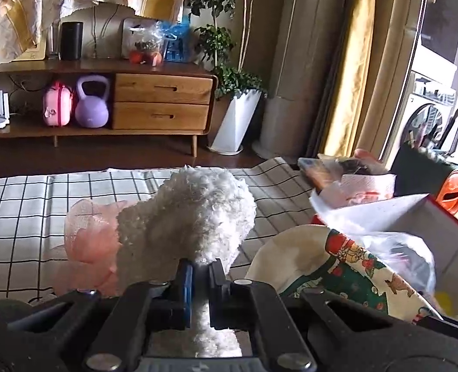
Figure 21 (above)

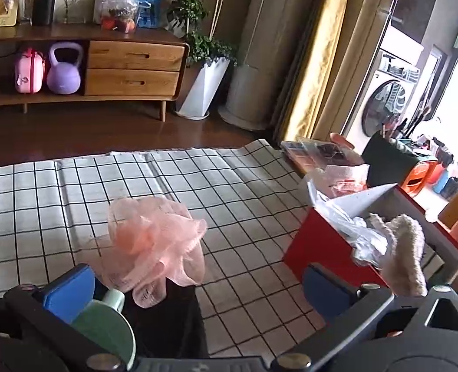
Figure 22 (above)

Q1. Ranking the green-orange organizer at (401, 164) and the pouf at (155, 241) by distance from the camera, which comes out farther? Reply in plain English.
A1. Given the green-orange organizer at (401, 164) and the pouf at (155, 241), the farther one from the lens is the green-orange organizer.

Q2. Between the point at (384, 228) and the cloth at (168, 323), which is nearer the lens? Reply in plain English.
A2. Between the cloth at (168, 323) and the point at (384, 228), the one that comes first in depth is the cloth at (168, 323).

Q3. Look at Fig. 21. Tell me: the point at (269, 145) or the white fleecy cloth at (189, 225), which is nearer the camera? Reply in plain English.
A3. Between the point at (269, 145) and the white fleecy cloth at (189, 225), the lens is nearest to the white fleecy cloth at (189, 225).

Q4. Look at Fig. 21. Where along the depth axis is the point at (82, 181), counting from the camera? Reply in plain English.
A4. The point at (82, 181) has a depth from the camera of 50.0 centimeters.

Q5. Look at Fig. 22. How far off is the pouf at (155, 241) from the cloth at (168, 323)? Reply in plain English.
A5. The distance of the cloth at (168, 323) from the pouf at (155, 241) is about 8.9 centimeters.

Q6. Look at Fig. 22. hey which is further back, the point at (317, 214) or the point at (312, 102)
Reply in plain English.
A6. Between the point at (317, 214) and the point at (312, 102), the greater distance from the camera belongs to the point at (312, 102).

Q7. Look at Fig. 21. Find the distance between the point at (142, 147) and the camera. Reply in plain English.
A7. From the lens, the point at (142, 147) is about 173.1 centimeters away.

